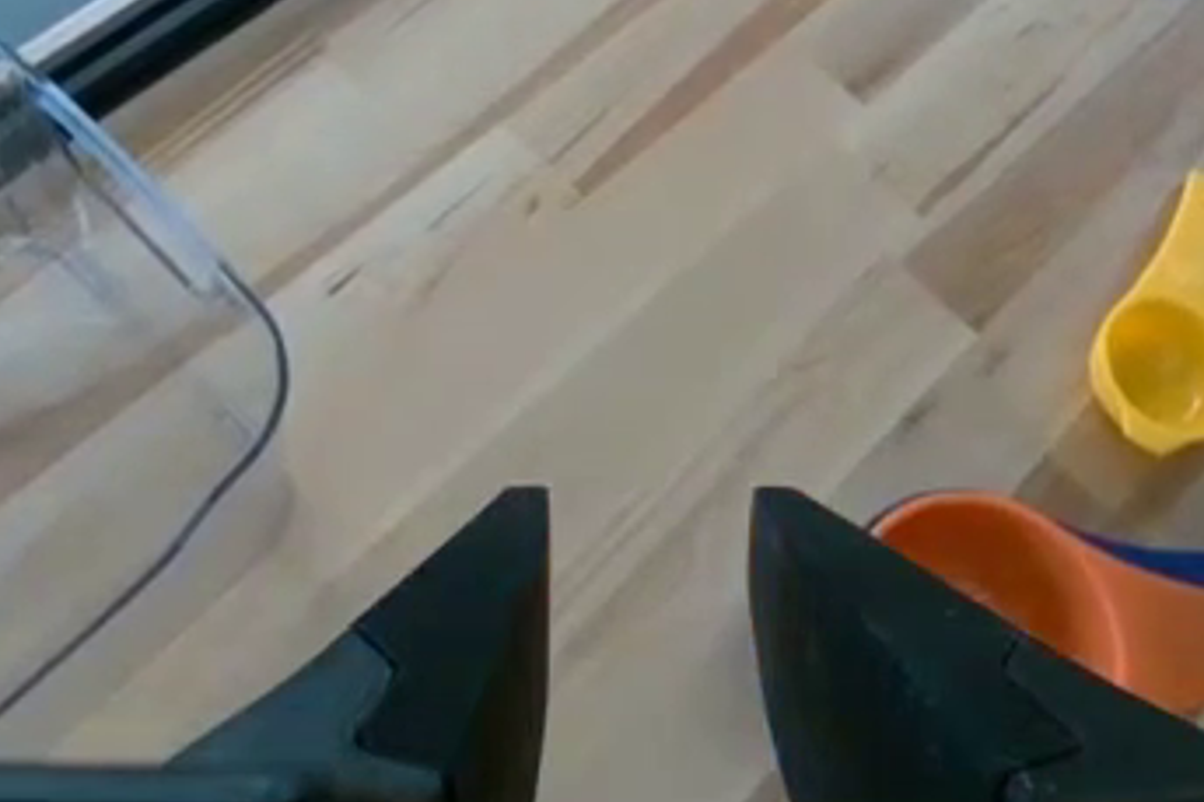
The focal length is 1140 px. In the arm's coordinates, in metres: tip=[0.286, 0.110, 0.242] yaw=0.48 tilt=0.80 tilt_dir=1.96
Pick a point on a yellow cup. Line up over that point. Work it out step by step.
Yellow cup: at (1174, 337)
Spot straight below the gripper: (522, 778)
Gap right in the picture: about 0.229 m
Gap up in the picture: about 0.145 m
Picture right, in the arm's axes = (cos(yaw), sin(yaw)) = (cos(0.48), sin(0.48)) = (0.887, 0.462)
Picture up, in the arm's axes = (-sin(yaw), cos(yaw)) = (-0.462, 0.887)
Move = gap right * picture right + gap up * picture up = 0.229 * (0.887, 0.462) + 0.145 * (-0.462, 0.887) = (0.136, 0.234) m
Target = tip + move = (0.286, 0.110) + (0.136, 0.234) = (0.422, 0.344) m
Length of the move = sqrt(0.136^2 + 0.234^2) = 0.271 m
Already lined up (within 0.02 m)? 0.271 >= 0.02, so no
